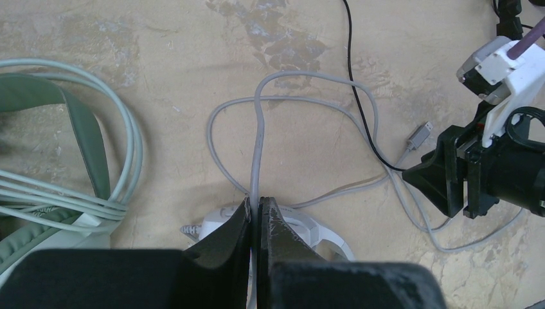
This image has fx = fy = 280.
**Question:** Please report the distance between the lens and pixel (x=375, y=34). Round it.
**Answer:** 39cm, roughly.

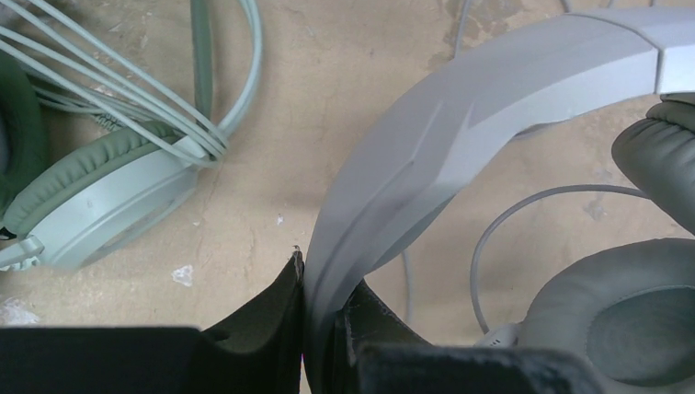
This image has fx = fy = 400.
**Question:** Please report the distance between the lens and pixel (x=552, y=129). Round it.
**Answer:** 40cm, roughly.

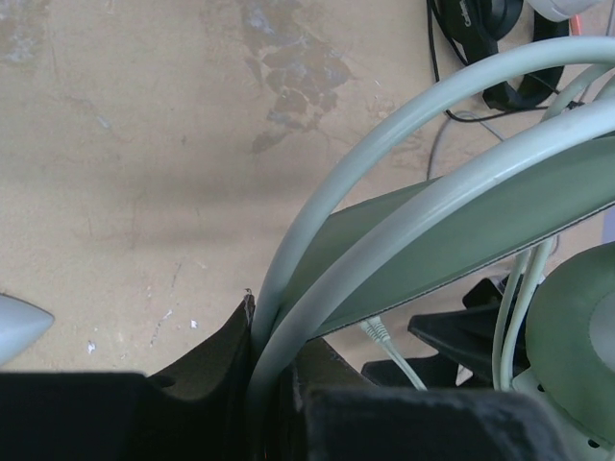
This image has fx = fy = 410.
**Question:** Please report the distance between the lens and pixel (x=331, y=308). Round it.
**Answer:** 9cm, roughly.

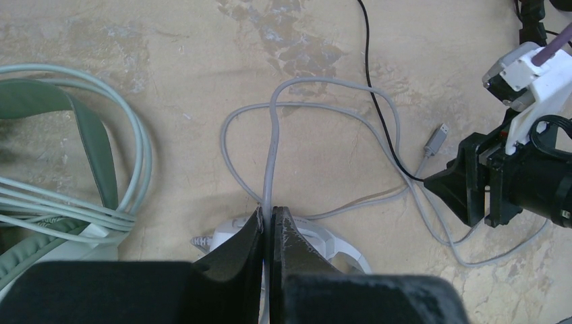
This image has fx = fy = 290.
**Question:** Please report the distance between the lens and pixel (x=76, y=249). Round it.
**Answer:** 21cm, roughly.

